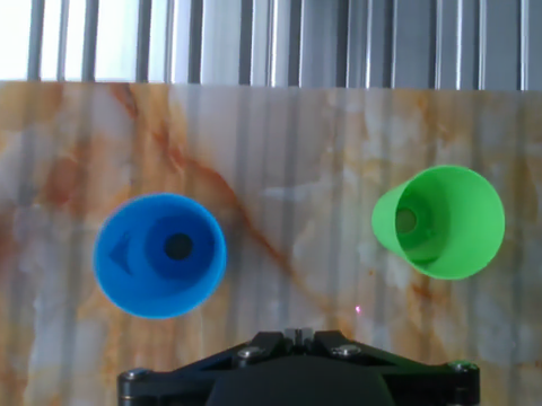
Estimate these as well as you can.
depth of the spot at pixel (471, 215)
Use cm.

36.2

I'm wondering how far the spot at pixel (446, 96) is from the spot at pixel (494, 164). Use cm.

7.1

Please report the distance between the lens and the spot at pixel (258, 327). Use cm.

40.7

